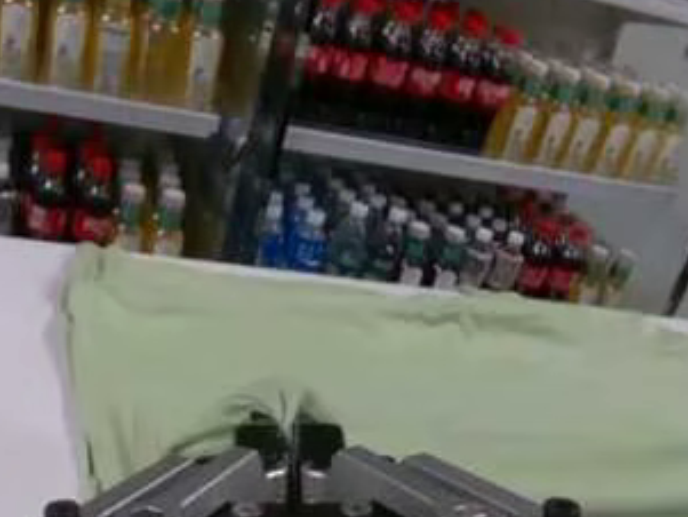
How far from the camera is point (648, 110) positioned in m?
1.569

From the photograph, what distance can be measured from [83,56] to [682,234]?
1234mm

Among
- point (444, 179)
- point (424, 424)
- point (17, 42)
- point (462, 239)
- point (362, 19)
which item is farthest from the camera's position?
point (444, 179)

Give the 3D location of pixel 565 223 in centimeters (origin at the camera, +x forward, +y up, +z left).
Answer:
(168.5, 7.6, -46.3)

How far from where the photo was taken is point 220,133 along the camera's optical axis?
4.034 ft

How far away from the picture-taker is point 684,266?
1636mm

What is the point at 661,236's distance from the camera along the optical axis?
66.51 inches

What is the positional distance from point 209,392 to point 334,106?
986mm

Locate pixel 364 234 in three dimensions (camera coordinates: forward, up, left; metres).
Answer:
(1.450, 0.046, -0.033)

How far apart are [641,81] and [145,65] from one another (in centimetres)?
99.8

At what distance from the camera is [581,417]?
1.672 ft

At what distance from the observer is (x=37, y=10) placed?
109.3 centimetres

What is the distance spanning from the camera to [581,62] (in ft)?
5.477

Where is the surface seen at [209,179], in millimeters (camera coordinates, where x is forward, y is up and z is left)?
(1263, 134, 232)

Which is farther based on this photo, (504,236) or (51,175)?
(504,236)

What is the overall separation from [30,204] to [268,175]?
396 mm

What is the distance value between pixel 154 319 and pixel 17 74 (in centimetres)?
81.4

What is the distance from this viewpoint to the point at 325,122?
1.333m

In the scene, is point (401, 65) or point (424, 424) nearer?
point (424, 424)

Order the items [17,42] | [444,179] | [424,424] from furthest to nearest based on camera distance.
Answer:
[444,179] > [17,42] > [424,424]

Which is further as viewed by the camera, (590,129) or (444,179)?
(444,179)

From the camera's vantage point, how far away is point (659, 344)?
64.9cm

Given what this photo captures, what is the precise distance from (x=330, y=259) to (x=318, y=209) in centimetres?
9.8
